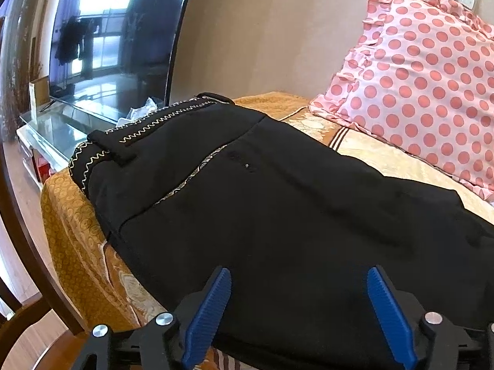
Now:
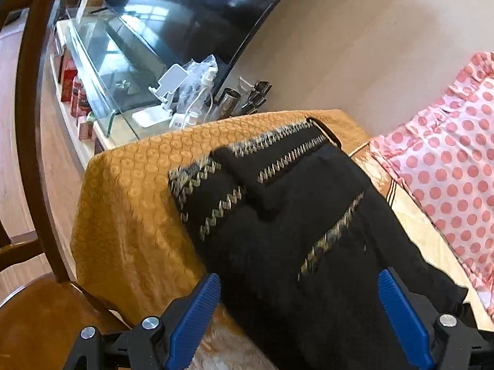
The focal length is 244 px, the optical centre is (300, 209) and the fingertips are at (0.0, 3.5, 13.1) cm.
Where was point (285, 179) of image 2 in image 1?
[150, 136]
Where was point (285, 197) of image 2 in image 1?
[143, 146]
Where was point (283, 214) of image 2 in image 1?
[140, 158]
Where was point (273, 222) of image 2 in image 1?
[129, 165]
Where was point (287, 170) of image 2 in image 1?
[153, 130]
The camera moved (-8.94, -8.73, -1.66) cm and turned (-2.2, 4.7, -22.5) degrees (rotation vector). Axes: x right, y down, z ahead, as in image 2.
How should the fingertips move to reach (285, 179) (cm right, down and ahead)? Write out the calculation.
Match in image 1: (150, 136)
Lens distortion: too large to triangulate
Estimated depth ≈ 16.4 cm
Right of the camera = (x − centre x) × depth ÷ focal length = (285 − 300) × 16.4 ÷ 244 = -1.0 cm
Down from the camera = (y − centre y) × depth ÷ focal length = (179 − 209) × 16.4 ÷ 244 = -2.0 cm
Offset = (right, down, depth) − fingertips = (-1.0, -2.0, 16.4) − (0.0, 3.5, 13.1) = (-1.0, -5.5, 3.3) cm
Between the fingers? no
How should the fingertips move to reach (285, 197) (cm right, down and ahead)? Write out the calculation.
Match in image 1: (143, 146)
Lens distortion: too large to triangulate
Estimated depth ≈ 15.6 cm
Right of the camera = (x − centre x) × depth ÷ focal length = (285 − 300) × 15.6 ÷ 244 = -1.0 cm
Down from the camera = (y − centre y) × depth ÷ focal length = (197 − 209) × 15.6 ÷ 244 = -0.8 cm
Offset = (right, down, depth) − fingertips = (-1.0, -0.8, 15.6) − (0.0, 3.5, 13.1) = (-1.0, -4.3, 2.5) cm
Between the fingers? no
